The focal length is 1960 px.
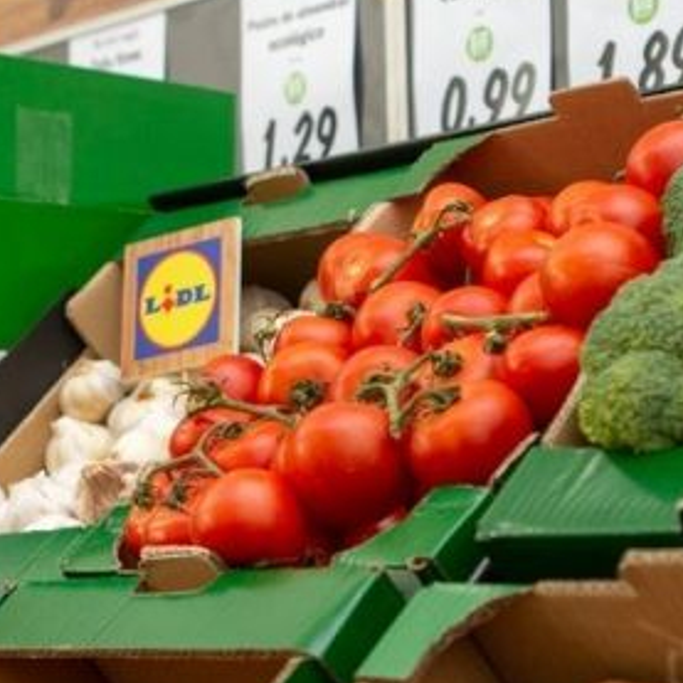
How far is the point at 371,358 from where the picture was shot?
2.30 metres

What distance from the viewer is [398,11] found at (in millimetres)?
3892

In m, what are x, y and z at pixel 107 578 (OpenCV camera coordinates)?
(-0.27, 0.27, 2.22)

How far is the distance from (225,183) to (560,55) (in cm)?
72

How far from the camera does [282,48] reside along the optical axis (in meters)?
4.15

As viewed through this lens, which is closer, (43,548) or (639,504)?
(639,504)

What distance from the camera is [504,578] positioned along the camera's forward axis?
1792mm

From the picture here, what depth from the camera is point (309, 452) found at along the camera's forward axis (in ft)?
6.97

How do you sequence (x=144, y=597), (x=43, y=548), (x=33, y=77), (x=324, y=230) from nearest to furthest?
(x=144, y=597)
(x=43, y=548)
(x=324, y=230)
(x=33, y=77)

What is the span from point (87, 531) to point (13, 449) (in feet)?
2.24

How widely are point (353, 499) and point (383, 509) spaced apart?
43 millimetres

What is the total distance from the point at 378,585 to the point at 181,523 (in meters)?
0.48

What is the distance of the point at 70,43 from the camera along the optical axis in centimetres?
472

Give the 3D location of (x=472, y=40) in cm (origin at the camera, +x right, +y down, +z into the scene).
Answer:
(25, -57, 373)

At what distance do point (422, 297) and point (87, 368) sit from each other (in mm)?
879

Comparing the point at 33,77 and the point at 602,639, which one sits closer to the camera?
the point at 602,639

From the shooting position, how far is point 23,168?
353 centimetres

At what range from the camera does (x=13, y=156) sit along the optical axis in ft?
11.6

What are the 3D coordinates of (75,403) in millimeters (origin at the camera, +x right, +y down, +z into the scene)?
(-419, 98, 3101)

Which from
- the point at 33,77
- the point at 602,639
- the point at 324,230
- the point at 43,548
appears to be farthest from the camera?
the point at 33,77

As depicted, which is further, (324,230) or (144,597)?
(324,230)

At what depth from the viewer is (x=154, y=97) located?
3820 millimetres

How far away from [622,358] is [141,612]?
0.56 metres
